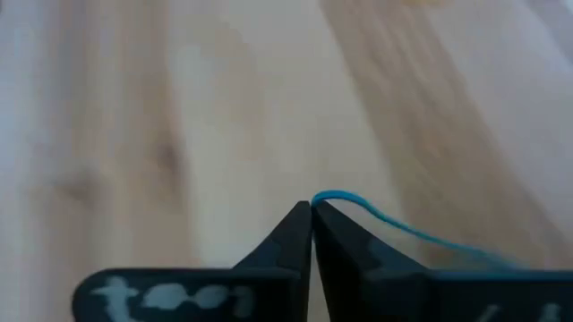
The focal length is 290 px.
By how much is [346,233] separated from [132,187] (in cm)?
10.9

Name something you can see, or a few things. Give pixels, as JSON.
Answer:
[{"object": "blue rubber band", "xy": [362, 202]}]

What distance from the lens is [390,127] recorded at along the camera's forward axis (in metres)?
0.128

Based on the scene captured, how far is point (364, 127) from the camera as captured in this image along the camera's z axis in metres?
0.130

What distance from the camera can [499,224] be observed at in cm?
10.9

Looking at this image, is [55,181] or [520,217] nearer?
[520,217]

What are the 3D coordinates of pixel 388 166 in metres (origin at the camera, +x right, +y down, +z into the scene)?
(0.042, 0.001, 0.123)

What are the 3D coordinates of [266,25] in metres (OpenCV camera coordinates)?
(-0.012, -0.076, 0.158)

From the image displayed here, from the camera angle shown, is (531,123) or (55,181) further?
(55,181)

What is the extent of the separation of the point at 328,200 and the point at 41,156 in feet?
0.500

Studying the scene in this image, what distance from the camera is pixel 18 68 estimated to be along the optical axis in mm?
177

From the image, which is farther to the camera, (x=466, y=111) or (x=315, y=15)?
(x=315, y=15)

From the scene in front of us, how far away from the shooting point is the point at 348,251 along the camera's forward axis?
0.225 ft

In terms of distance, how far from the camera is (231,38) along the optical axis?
15.9cm

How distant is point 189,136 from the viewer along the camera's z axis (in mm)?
143

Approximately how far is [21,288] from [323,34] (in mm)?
188

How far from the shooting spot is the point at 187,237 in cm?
12.7
